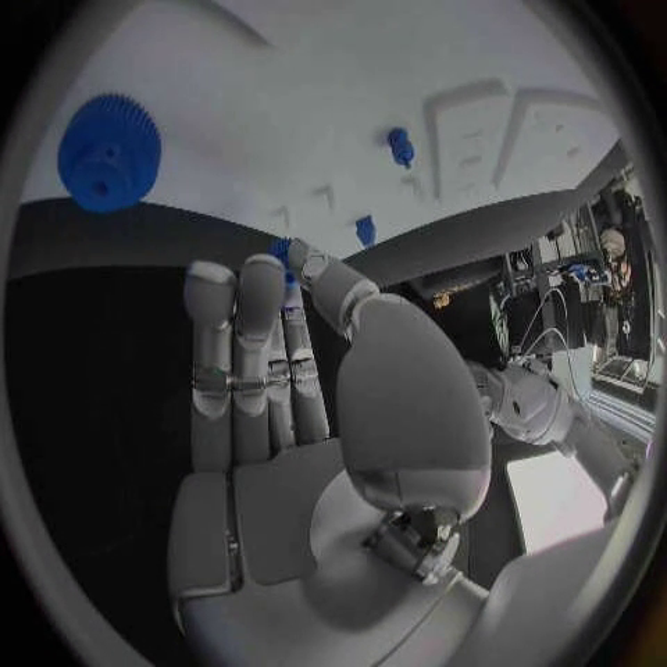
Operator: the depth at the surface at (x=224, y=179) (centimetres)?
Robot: It's about 9.5 centimetres away.
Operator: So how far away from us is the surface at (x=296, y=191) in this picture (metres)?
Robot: Roughly 0.128 metres.
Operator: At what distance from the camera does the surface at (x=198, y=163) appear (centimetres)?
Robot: That's 7.5 centimetres.
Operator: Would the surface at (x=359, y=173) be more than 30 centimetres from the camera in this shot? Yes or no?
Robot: no
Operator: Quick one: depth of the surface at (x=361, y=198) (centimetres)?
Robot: Looks like 15.1 centimetres.
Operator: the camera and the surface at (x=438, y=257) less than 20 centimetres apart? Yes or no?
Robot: no
